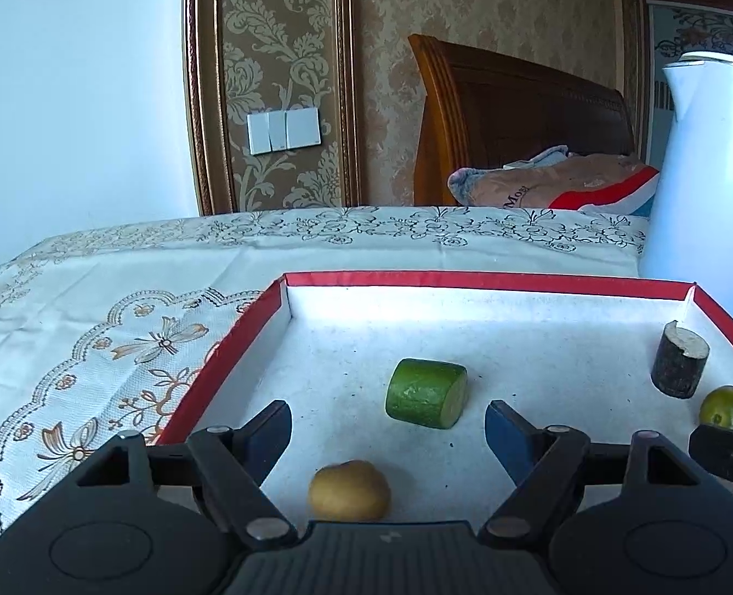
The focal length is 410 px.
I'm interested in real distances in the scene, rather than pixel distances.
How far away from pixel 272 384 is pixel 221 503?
167 millimetres

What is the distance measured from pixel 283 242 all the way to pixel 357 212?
0.13 meters

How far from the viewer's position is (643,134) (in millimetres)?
2599

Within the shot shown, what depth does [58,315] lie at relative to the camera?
1.058 feet

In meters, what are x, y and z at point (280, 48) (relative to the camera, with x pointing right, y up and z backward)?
(-0.197, 0.551, -0.777)

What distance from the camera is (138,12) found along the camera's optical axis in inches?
23.07

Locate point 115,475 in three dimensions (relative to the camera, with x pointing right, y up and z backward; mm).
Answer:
(-60, -41, -77)

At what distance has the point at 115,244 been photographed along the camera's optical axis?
509mm

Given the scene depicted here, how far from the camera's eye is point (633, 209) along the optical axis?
1125 mm

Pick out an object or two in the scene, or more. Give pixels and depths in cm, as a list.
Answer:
- dark bark-covered stub (679, 360): 18.0 cm
- embroidered tablecloth (91, 295): 35.8 cm
- small yellow potato (349, 491): 14.0 cm
- round green fruit (727, 408): 14.0 cm
- red-rimmed white tray (229, 349): 21.5 cm
- green cucumber chunk (426, 392): 18.1 cm

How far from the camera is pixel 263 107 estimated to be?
0.81 m

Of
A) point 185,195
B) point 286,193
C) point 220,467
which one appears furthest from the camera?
point 286,193

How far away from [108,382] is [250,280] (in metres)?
0.16

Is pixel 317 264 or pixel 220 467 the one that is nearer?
pixel 220 467

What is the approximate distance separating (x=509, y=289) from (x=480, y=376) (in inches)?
2.85

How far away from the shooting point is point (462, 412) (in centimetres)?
20.3

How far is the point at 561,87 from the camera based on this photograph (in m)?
1.46

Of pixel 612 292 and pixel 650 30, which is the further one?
pixel 650 30
